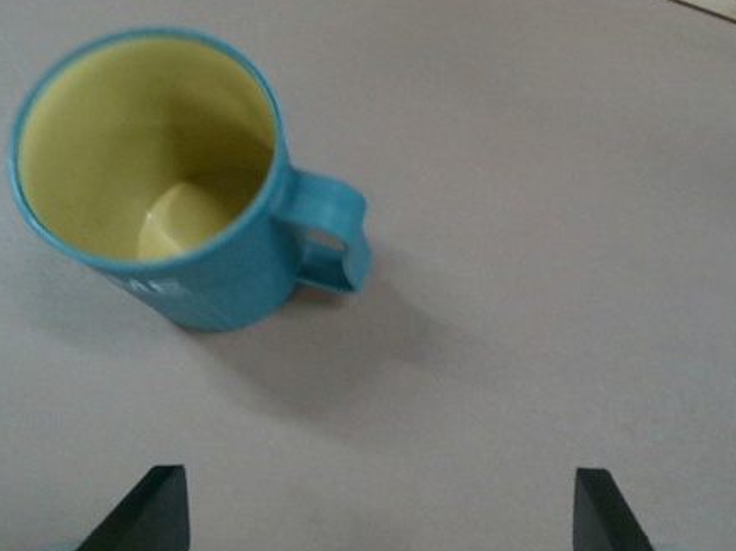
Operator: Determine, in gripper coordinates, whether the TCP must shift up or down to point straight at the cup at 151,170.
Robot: up
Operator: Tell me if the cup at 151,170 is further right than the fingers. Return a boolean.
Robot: false
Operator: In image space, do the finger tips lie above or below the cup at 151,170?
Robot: below
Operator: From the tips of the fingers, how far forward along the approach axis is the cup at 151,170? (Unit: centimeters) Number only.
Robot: 11.9
